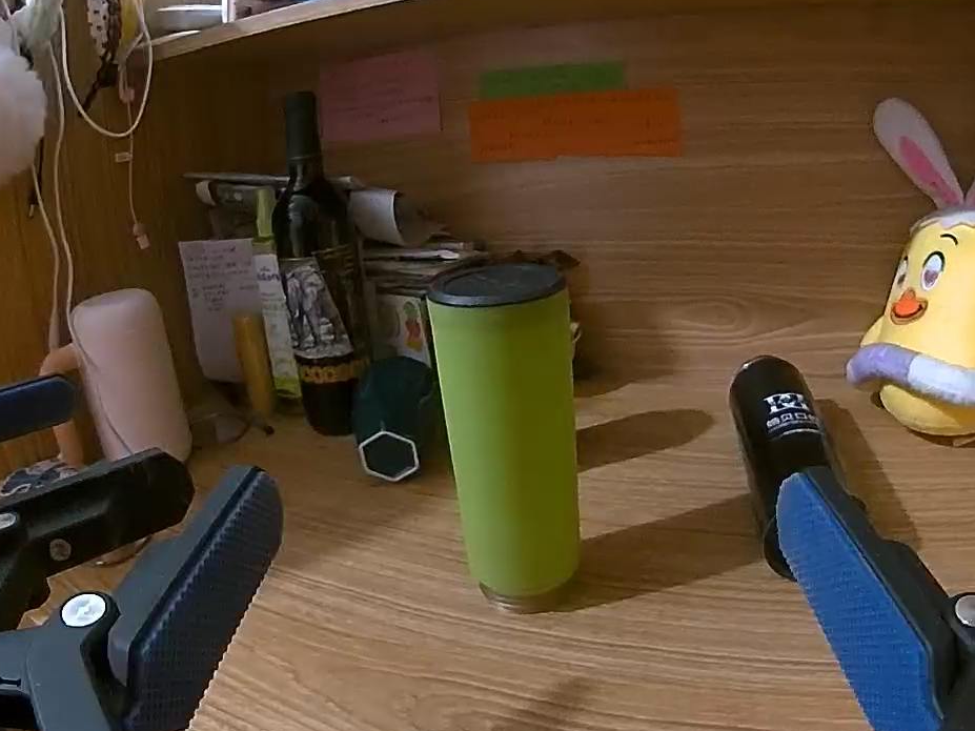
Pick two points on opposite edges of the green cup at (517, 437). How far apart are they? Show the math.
Real size: about 5.9 cm
Endpoints: (450, 446), (573, 430)
Size in pixels = sqrt((573 - 450)^2 + (446 - 430)^2) = 124 px
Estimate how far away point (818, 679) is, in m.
0.247
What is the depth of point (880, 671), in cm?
6.9
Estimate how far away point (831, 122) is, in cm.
51.3
